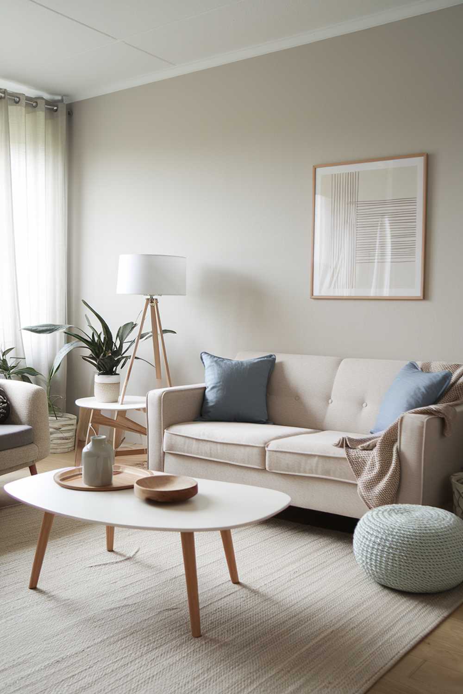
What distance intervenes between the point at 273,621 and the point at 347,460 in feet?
2.87

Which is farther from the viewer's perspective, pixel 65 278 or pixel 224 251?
pixel 65 278

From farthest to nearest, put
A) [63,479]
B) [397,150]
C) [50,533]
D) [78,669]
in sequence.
1. [397,150]
2. [50,533]
3. [63,479]
4. [78,669]

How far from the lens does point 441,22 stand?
3.47 m

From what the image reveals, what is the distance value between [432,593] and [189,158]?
128 inches

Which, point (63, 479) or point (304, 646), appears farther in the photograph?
point (63, 479)

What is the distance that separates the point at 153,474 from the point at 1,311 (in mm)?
2735

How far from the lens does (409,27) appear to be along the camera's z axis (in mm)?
3584

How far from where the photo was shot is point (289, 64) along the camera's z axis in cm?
407

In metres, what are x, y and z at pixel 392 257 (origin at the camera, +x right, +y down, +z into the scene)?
(0.91, -0.50, 3.70)

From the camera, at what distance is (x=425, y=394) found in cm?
303

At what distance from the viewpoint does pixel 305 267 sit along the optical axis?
405cm

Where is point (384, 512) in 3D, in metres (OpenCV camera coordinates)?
(0.60, 0.65, 2.57)

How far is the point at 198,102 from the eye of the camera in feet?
14.8

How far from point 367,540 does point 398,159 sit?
7.06 feet

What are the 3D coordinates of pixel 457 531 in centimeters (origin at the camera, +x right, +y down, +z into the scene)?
(85, 69, 246)

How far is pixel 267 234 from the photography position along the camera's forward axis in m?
4.21

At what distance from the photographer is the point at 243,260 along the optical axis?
432 cm

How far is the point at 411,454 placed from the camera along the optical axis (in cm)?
274

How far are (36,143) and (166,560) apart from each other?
3544mm

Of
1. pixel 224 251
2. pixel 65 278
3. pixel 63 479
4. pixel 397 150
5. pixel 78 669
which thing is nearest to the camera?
pixel 78 669

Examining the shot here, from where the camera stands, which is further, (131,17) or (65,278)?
(65,278)

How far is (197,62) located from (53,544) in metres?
3.25
